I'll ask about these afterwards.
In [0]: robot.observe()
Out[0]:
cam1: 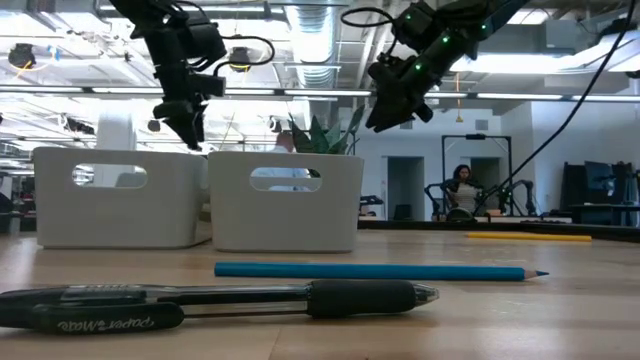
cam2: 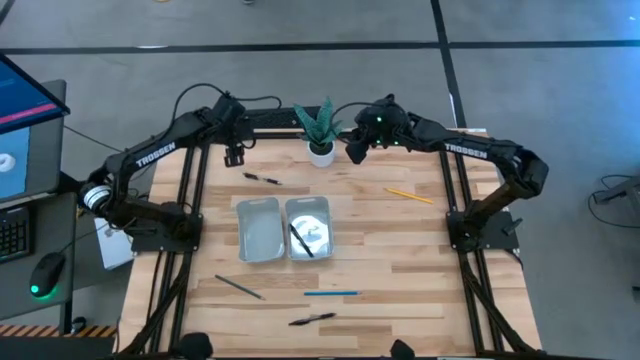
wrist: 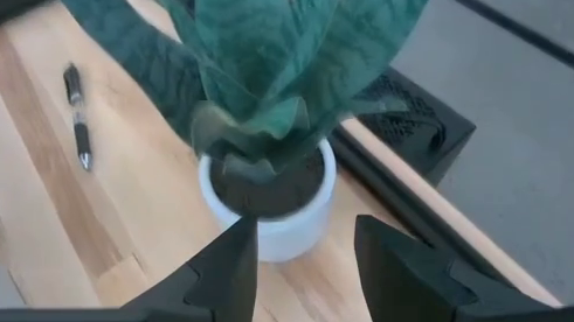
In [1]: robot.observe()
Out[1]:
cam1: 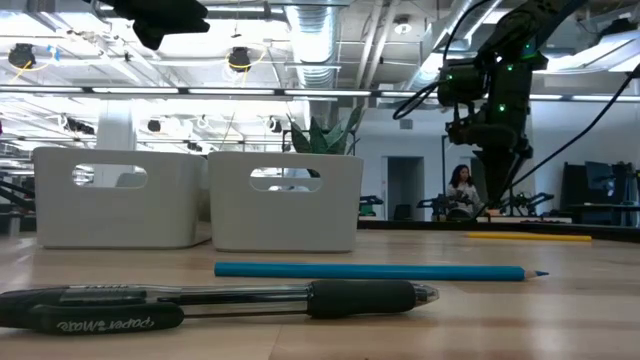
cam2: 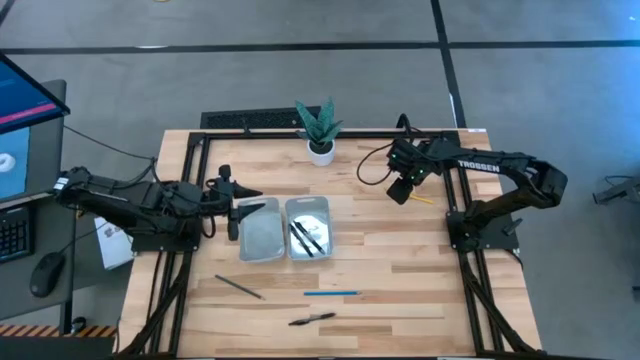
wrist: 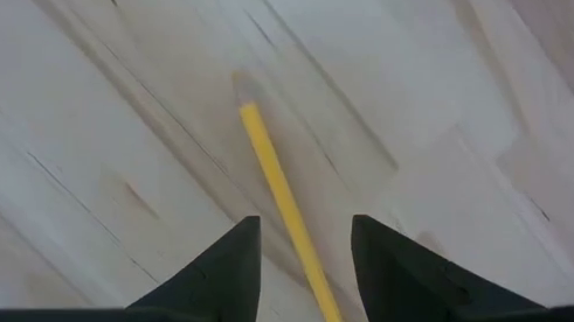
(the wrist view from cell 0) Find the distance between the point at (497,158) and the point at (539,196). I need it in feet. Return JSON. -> {"estimate_ft": 0.6}
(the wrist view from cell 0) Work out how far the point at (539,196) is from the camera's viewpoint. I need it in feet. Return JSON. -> {"estimate_ft": 4.2}
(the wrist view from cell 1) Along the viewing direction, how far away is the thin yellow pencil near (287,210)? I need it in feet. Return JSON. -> {"estimate_ft": 0.6}
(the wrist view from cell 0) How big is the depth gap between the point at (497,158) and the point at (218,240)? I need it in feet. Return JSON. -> {"estimate_ft": 4.2}
